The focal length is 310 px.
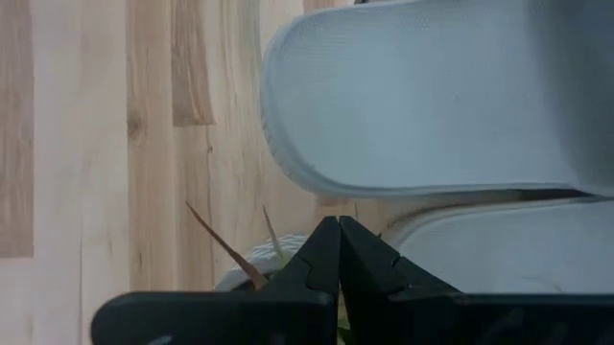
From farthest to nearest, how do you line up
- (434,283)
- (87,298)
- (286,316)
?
(87,298)
(434,283)
(286,316)

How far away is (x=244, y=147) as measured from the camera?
0.30 m

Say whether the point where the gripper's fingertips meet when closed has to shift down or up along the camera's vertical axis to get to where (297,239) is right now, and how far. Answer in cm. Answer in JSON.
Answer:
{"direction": "down", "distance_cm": 4.1}

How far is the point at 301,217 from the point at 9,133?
0.29 m

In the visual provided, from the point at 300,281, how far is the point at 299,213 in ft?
0.77

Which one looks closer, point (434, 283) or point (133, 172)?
point (434, 283)

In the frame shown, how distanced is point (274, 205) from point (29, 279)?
235mm

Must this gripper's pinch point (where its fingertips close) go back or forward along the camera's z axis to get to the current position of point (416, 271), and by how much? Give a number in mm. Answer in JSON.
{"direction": "back", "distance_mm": 43}

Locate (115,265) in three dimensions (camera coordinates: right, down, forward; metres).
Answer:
(-0.179, 0.086, 0.287)

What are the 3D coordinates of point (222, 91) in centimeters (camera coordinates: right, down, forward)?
(-8.4, -8.1, 30.4)

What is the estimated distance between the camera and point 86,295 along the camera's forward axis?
0.931ft

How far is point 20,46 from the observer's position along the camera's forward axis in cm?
30.1

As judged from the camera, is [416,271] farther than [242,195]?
No

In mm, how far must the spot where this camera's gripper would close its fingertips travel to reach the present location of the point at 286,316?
75

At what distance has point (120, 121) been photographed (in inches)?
11.74

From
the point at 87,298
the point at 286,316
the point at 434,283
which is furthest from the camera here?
the point at 87,298

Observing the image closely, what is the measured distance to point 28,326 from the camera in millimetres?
280

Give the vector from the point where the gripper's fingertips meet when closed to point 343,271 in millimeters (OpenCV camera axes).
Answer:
(0, 9, -20)

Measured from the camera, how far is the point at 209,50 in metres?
0.31

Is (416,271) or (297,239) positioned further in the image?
(297,239)

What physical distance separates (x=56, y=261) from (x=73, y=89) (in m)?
0.16

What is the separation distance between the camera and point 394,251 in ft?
0.25

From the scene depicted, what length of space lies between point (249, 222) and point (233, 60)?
160 mm

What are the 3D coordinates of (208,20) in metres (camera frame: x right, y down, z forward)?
(-0.099, -0.154, 0.309)

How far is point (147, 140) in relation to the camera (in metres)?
0.30

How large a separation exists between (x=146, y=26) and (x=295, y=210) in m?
0.24

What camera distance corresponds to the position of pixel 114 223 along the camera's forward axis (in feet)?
0.95
